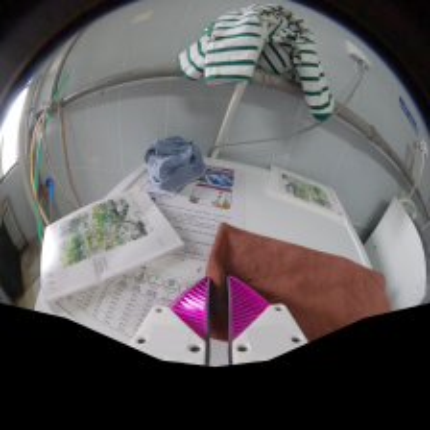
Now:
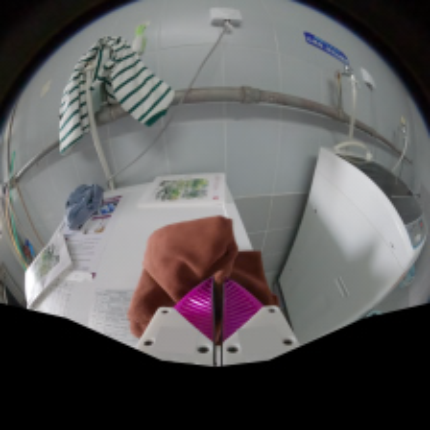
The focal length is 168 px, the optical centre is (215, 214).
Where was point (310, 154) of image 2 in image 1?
[382, 198]
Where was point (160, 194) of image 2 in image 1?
[289, 189]
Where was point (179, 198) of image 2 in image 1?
[310, 201]
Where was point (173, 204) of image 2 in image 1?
[307, 205]
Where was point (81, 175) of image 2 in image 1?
[172, 126]
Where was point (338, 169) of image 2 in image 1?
[403, 221]
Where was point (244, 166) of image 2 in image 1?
[343, 189]
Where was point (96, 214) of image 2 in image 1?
[203, 180]
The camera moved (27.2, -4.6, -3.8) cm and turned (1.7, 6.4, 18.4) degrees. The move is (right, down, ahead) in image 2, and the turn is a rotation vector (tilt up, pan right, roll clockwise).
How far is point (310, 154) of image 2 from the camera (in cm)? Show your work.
Same point in image 1: (382, 198)
Lens distortion: too large to triangulate
Estimated depth: about 58.3 cm
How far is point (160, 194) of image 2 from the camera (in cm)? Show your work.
Same point in image 1: (289, 189)
Lens distortion: too large to triangulate
Estimated depth: about 45.8 cm
